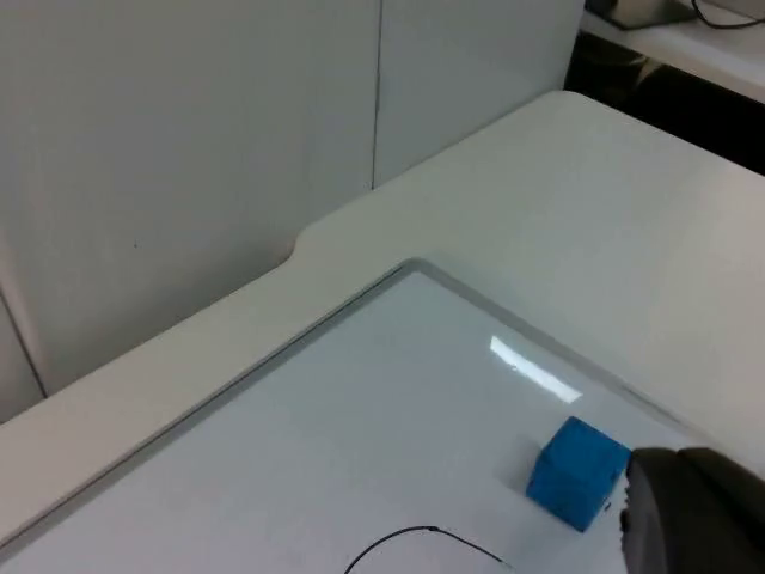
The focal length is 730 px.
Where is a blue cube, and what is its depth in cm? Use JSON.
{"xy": [580, 466], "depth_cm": 51.0}
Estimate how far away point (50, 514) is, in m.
0.52
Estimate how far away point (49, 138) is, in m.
0.50
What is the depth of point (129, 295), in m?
0.65
